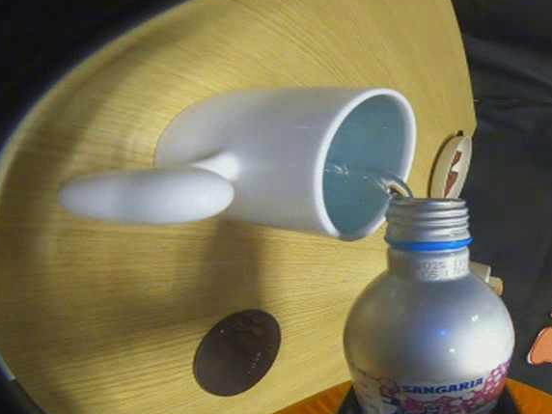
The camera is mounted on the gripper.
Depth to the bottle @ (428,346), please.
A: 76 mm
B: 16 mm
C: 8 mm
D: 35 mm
A
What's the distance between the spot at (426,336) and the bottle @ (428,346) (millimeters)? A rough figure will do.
4 mm
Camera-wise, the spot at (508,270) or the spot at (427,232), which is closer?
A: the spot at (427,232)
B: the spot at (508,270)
A
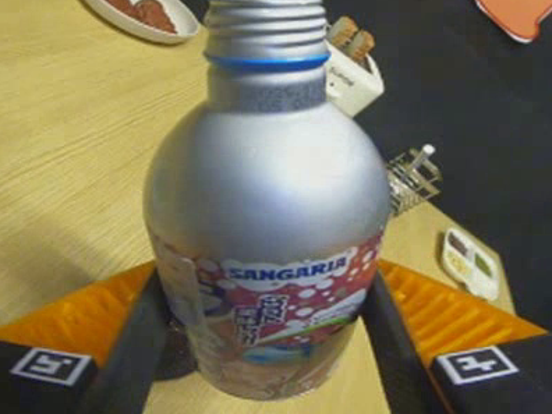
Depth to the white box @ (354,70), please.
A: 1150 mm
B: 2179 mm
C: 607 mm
C
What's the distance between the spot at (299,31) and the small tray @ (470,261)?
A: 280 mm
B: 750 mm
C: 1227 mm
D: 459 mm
B
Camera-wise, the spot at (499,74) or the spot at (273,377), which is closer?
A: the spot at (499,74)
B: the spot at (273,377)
B
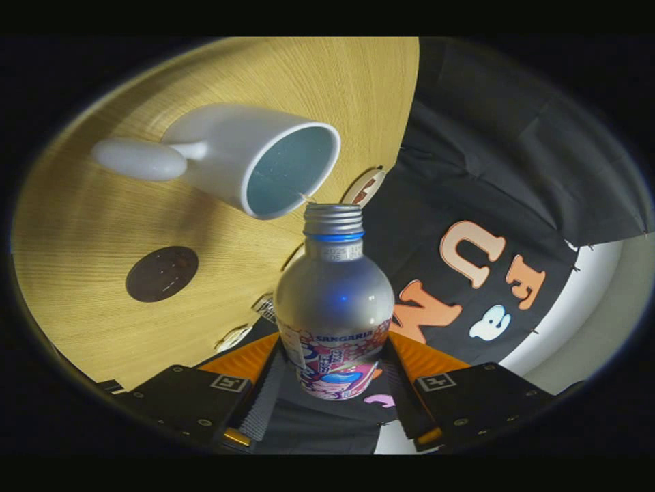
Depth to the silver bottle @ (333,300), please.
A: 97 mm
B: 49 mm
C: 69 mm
A
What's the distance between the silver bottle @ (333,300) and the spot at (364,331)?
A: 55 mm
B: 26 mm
B
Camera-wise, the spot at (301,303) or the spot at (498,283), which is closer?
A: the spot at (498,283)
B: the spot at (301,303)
B
